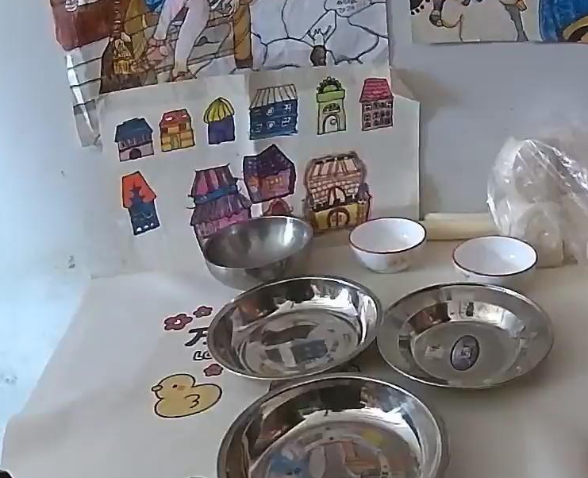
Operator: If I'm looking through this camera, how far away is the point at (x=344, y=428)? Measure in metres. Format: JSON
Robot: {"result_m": 0.465}
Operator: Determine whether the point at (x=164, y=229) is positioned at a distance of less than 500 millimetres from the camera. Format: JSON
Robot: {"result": false}
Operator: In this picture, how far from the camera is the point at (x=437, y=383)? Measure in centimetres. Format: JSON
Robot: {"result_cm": 47.4}
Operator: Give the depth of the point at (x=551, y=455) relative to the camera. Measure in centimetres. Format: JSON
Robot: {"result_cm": 39.7}
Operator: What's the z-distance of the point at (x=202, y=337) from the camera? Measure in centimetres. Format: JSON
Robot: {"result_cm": 61.3}
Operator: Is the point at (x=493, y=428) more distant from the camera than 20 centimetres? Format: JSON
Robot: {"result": true}
